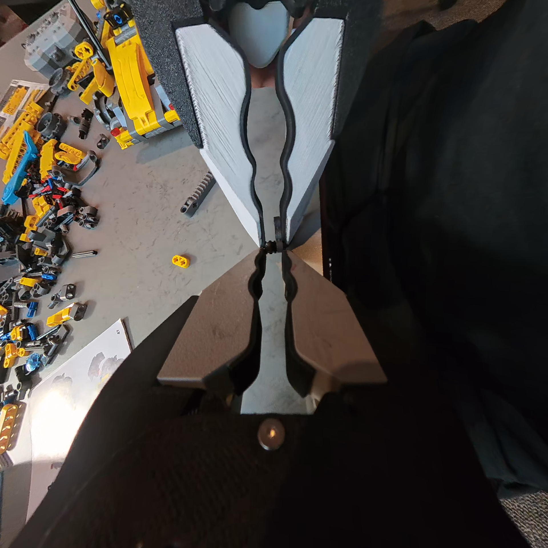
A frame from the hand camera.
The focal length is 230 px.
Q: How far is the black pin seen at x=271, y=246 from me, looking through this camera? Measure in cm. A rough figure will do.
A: Looks like 14 centimetres.
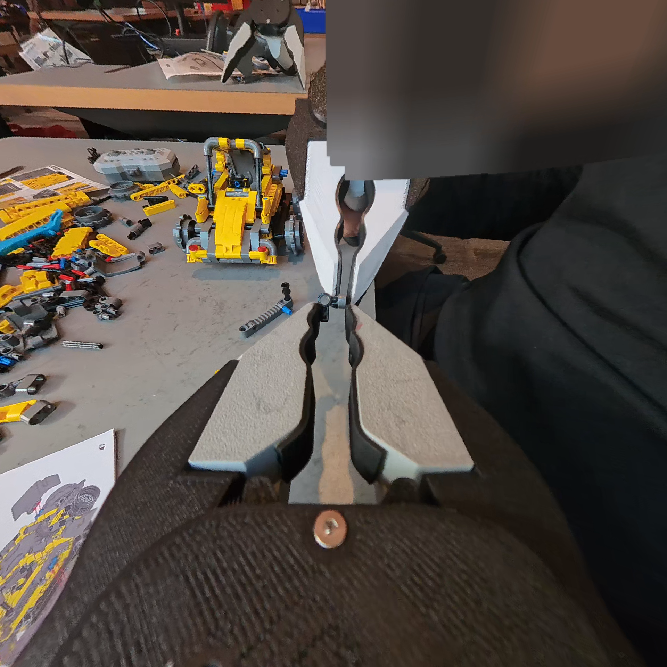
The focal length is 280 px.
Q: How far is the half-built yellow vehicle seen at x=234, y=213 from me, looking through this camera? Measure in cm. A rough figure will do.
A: Looks like 27 centimetres.
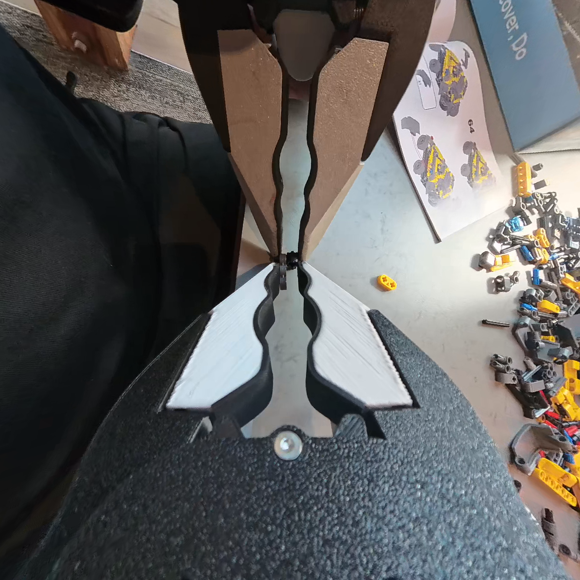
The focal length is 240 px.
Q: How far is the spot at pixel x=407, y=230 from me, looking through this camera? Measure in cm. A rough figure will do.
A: Looks like 20 centimetres.
